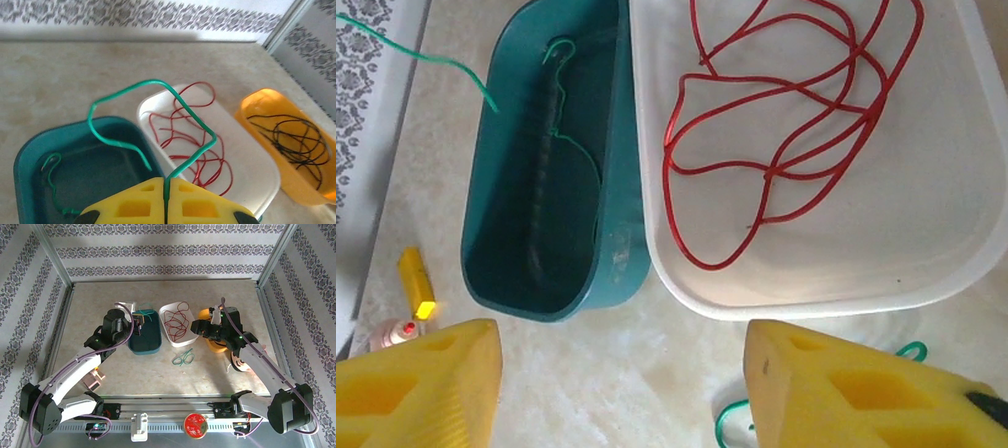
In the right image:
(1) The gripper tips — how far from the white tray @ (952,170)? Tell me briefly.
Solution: About 19.9 centimetres straight-line.
